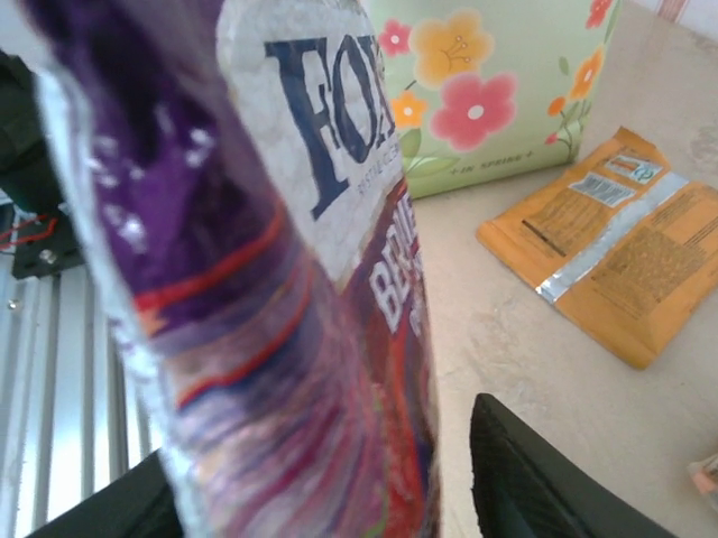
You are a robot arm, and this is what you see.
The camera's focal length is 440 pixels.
How far is the spot at pixel <562, 65> from me, looking through this camera?
A. 110.0 cm B. 17.5 cm C. 32.3 cm D. 59.6 cm
C
ok so the spot at pixel <628, 256> and the spot at pixel <482, 470>, which one is further away from the camera in this shot
A. the spot at pixel <628, 256> B. the spot at pixel <482, 470>
A
Is the spot at pixel <449, 202> nearer the camera than the spot at pixel <401, 98>, or is it the reverse?
A. the spot at pixel <449, 202> B. the spot at pixel <401, 98>
B
Depth estimate for the spot at pixel <653, 119>, please.
A. 75.3 cm B. 28.7 cm C. 46.5 cm D. 17.7 cm
C
Find the distance between the spot at pixel <52, 432> and the camera.
A. 31.3 cm B. 14.3 cm C. 68.3 cm D. 149.0 cm
A
